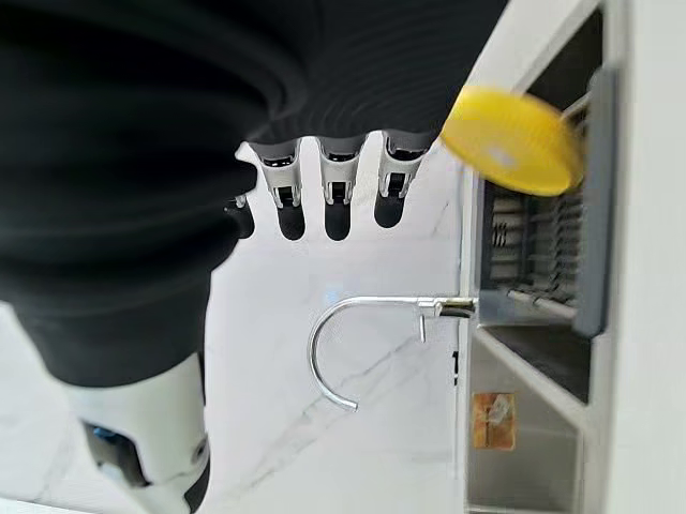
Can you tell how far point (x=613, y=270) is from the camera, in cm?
Looks like 24.1 cm.
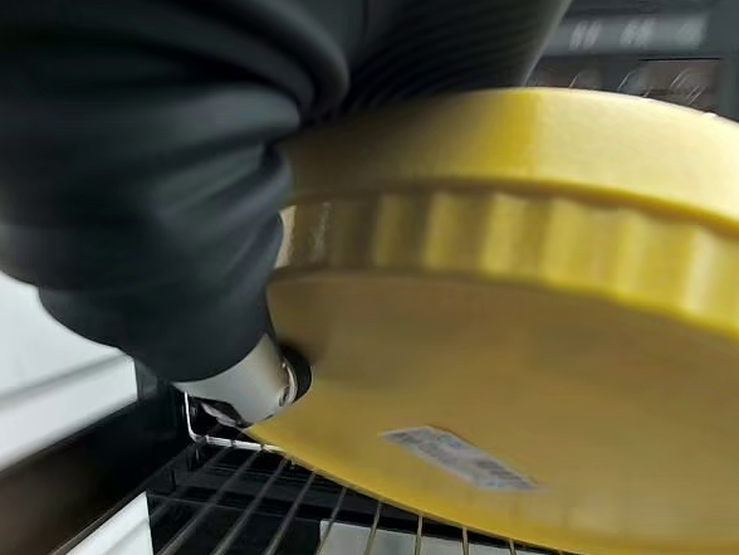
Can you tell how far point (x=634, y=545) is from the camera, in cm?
Looks like 19.2 cm.
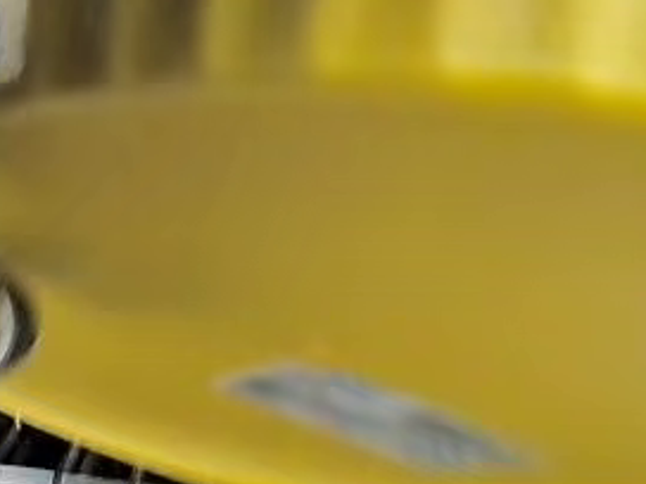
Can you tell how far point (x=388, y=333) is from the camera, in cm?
Looks like 13.0 cm.
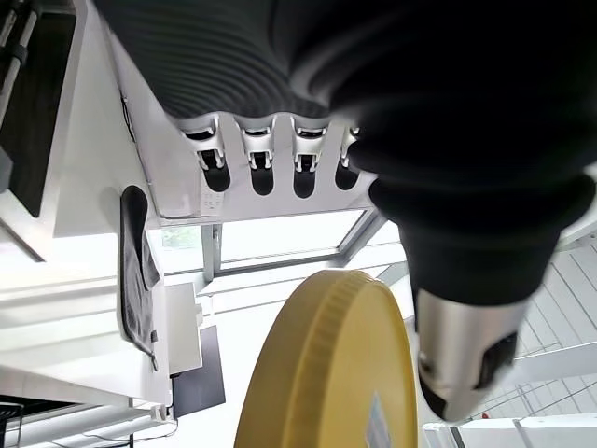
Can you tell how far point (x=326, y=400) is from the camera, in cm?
Looks like 10.5 cm.
